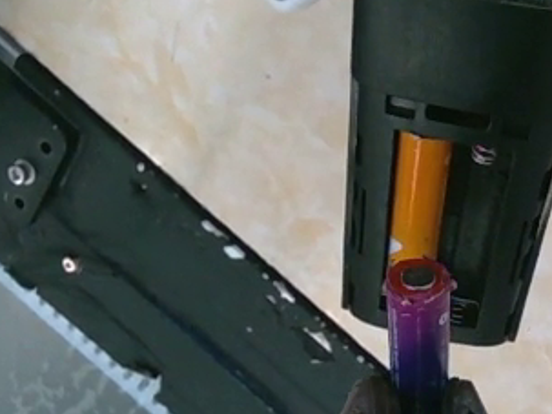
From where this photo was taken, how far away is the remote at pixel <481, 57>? about 4.8 in
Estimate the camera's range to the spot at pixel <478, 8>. about 4.6 in
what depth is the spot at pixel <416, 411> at about 4.8 in
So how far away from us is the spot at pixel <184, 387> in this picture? about 17.8 in
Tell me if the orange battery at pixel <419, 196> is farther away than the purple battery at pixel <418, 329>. yes
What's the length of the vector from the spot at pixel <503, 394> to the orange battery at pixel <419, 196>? about 10.0 in
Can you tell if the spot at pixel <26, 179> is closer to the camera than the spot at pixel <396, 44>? no
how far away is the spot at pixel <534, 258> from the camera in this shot about 5.8 in
